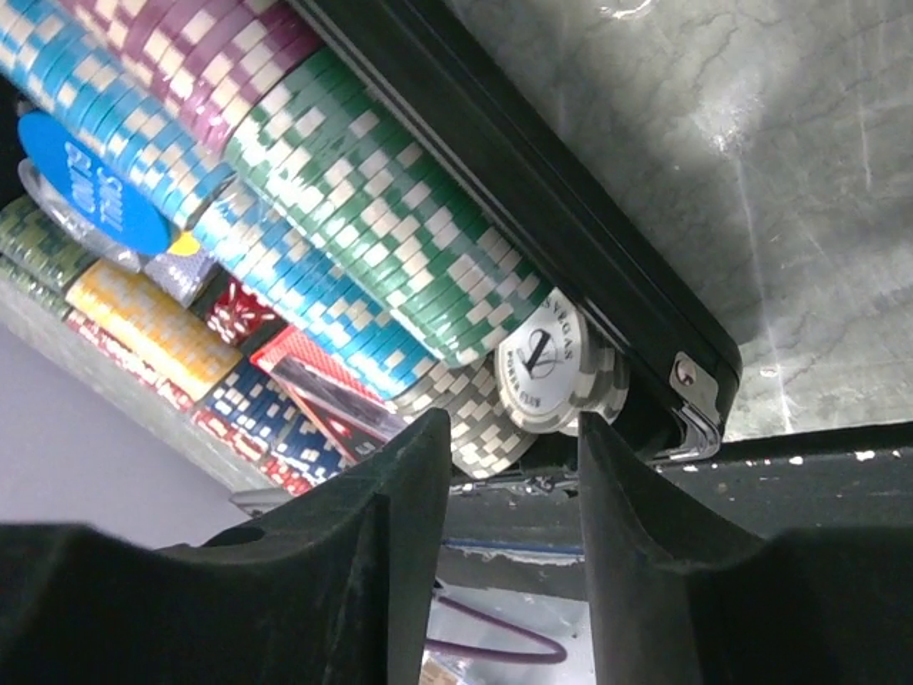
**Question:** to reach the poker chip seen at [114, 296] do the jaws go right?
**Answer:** No.

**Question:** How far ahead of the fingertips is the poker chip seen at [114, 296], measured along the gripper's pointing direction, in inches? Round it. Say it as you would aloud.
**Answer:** Four inches.

